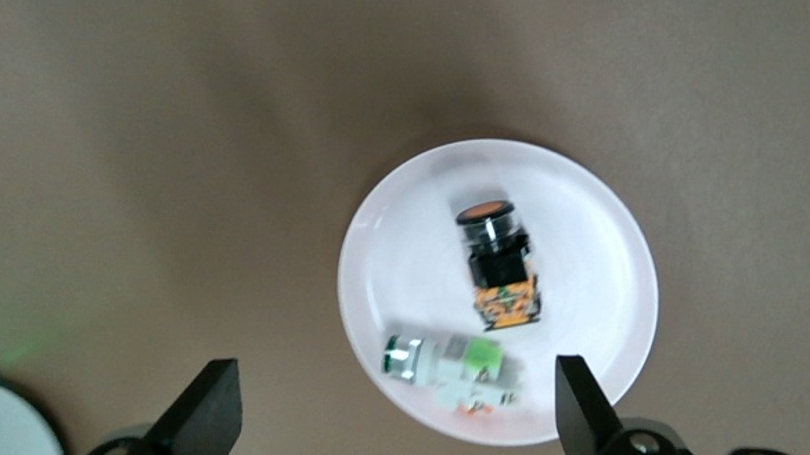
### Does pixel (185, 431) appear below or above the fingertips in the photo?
below

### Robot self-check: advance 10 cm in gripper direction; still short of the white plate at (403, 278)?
yes

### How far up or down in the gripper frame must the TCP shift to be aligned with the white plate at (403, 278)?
down by 2.7 cm

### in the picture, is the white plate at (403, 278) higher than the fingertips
yes

